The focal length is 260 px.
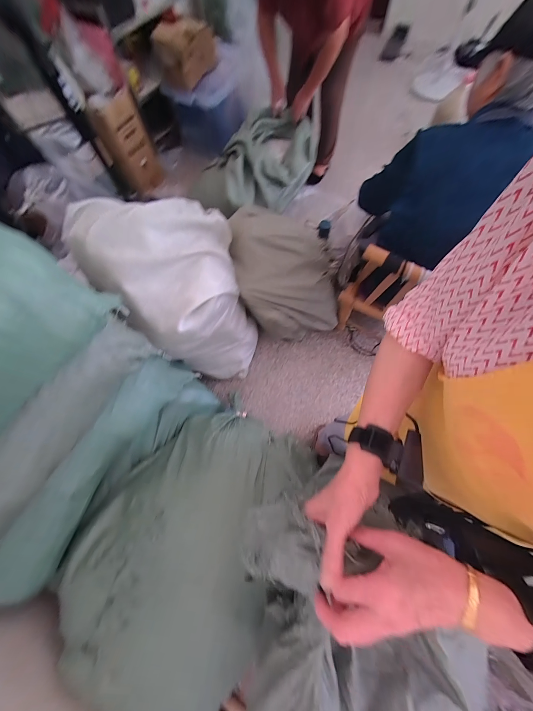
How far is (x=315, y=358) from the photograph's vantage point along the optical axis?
142.5 centimetres

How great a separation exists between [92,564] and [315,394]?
1058mm

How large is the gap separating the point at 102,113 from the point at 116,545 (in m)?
1.86

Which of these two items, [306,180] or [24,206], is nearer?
[24,206]

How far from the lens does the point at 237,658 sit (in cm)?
74.1

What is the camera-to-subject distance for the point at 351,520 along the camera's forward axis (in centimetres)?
30.1

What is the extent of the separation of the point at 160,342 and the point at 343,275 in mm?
1212

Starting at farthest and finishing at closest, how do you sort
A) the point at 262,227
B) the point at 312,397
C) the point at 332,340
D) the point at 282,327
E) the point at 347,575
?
the point at 332,340 → the point at 312,397 → the point at 282,327 → the point at 262,227 → the point at 347,575

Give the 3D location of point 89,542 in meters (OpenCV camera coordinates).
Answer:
(-0.565, 0.599, 0.833)

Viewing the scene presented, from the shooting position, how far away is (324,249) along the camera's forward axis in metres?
1.26

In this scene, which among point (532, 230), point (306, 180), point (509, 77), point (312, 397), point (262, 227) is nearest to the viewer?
point (532, 230)

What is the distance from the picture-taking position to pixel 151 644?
70.2cm

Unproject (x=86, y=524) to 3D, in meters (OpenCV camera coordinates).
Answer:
(-0.606, 0.570, 0.877)

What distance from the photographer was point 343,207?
2.33 metres

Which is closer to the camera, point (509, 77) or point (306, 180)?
point (509, 77)

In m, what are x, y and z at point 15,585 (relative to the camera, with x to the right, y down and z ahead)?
(-0.704, 0.645, 0.730)

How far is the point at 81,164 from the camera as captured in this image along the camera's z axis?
1375mm

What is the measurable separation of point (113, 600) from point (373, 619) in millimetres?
849

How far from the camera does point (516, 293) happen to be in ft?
0.71

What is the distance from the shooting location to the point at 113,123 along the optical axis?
1341 millimetres

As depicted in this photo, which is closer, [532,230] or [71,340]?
[532,230]

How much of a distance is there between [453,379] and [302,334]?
1.14 meters

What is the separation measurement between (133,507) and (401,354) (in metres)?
0.94
